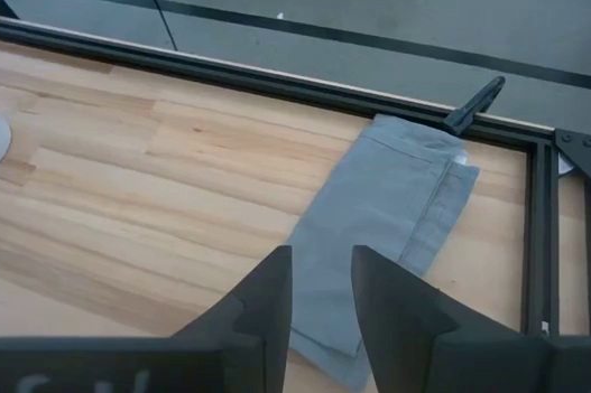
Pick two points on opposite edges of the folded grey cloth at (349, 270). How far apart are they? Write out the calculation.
True span: about 25.7 cm
Endpoints: (302, 355), (429, 127)
Span in the image = sqrt((429 - 302)^2 + (355 - 127)^2) = 261 px
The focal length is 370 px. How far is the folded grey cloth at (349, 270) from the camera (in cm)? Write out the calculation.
Distance = focal length * true span / span in the image = 370 * 25.7 / 261 = 36.4 cm
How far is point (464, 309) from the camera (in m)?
0.068
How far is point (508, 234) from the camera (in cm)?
34.9
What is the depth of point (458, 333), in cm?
5.8
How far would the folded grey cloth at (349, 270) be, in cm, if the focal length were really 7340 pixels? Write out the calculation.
Distance = focal length * true span / span in the image = 7340 * 25.7 / 261 = 722.8 cm
